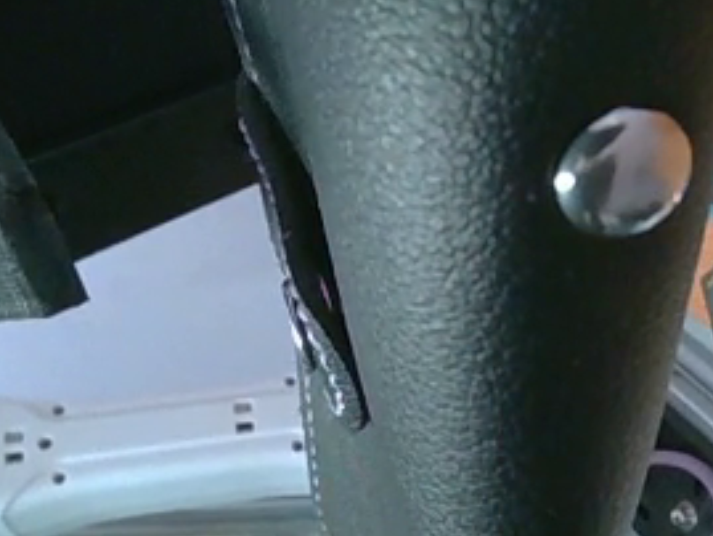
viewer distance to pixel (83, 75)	19 cm
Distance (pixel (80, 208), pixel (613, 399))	14 cm
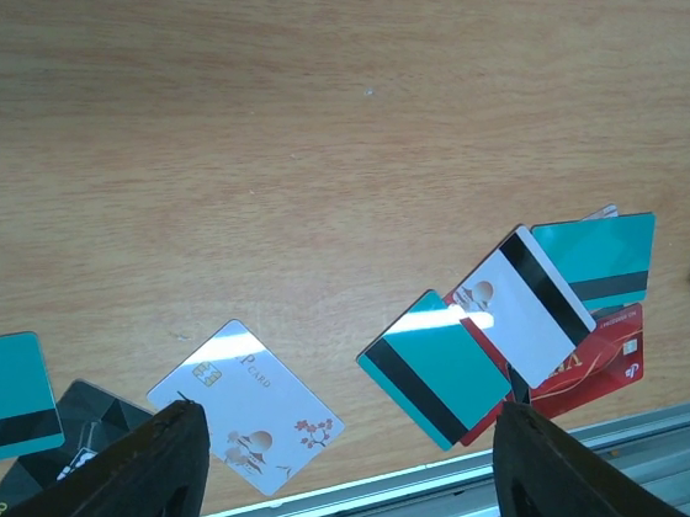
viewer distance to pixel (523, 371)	27 cm
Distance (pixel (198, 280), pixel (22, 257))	7 cm
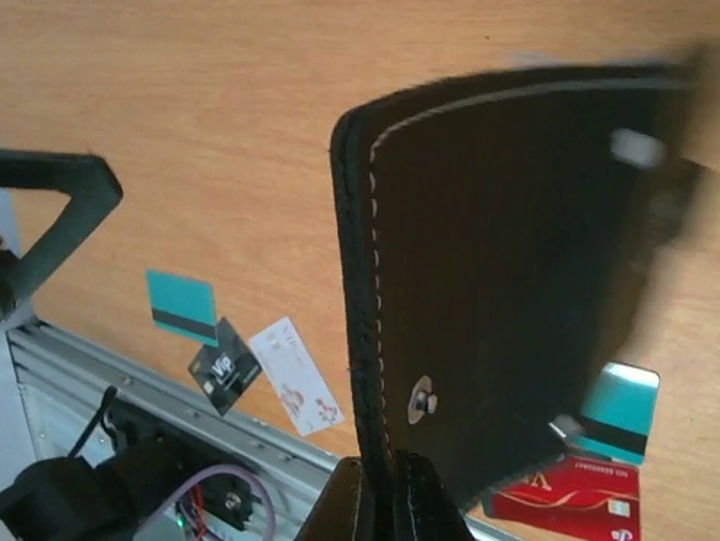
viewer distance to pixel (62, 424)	69 cm
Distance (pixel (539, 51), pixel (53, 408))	68 cm
